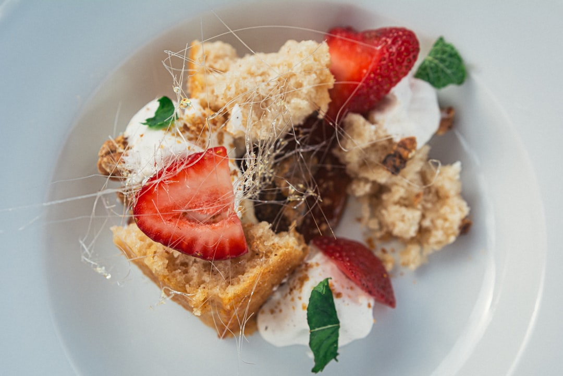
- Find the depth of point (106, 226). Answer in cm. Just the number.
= 23.4
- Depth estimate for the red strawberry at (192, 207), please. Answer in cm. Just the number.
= 20.0
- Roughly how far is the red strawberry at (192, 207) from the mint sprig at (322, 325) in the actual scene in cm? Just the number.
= 6.0
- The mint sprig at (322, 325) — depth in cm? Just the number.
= 20.7
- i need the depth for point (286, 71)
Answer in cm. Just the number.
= 20.9
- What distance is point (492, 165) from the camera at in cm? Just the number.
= 23.9
